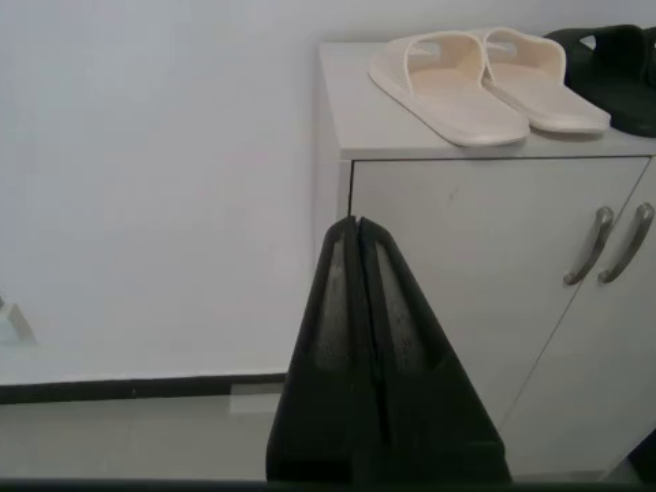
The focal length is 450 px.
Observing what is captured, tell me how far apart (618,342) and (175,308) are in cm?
56.4

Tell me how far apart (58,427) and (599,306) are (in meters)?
0.833

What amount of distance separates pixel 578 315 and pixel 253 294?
1.406 feet

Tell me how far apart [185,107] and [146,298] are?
30.5 cm

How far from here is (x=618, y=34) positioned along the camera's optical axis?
357mm

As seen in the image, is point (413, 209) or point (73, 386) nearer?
point (413, 209)

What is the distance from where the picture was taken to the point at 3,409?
767 millimetres

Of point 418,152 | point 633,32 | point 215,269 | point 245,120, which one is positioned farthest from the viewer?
point 215,269

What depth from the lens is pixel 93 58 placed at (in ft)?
1.452

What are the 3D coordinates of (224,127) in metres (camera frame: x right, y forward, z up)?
(-0.117, 0.501, 0.133)

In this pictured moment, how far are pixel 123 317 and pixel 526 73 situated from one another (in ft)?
2.032

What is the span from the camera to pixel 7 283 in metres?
0.609

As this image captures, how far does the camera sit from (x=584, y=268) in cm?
34.8

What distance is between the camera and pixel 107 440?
746mm

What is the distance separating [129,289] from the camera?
636 millimetres

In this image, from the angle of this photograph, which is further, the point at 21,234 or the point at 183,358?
the point at 183,358

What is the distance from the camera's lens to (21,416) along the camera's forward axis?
2.499 ft

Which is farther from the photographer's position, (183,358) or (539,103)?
(183,358)

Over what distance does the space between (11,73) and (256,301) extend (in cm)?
40.6

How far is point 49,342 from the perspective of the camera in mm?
693

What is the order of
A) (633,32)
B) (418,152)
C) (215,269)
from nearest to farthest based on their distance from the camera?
1. (418,152)
2. (633,32)
3. (215,269)

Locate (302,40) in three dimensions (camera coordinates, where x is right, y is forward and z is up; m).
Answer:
(-0.026, 0.454, 0.209)

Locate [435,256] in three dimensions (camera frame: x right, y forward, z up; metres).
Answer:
(0.078, 0.330, -0.007)
